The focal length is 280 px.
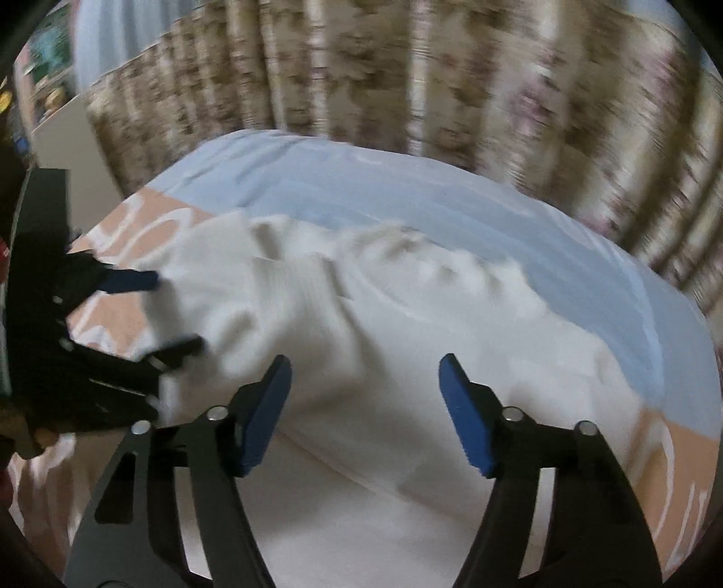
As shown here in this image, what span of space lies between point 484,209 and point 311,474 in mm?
316

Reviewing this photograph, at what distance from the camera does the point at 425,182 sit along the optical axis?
33.4 centimetres

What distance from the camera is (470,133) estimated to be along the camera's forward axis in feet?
1.697

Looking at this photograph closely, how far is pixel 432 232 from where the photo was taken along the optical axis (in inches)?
10.87

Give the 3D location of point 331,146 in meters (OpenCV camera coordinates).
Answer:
(-0.049, -0.225, 0.399)

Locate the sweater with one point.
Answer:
(384, 326)

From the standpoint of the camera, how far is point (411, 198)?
313 millimetres

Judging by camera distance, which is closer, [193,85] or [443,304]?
[443,304]

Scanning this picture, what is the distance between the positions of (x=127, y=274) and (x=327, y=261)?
0.175m

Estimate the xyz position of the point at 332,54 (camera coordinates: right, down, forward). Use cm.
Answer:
(-6.1, -48.0, 41.7)

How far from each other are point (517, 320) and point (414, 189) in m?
0.202

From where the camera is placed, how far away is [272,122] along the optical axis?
653 millimetres

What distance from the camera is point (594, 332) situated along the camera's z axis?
19.6cm

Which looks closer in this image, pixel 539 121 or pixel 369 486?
pixel 369 486

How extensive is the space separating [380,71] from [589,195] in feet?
1.718

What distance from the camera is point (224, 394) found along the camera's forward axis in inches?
6.50

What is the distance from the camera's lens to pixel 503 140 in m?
0.445

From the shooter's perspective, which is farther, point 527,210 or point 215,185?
point 215,185
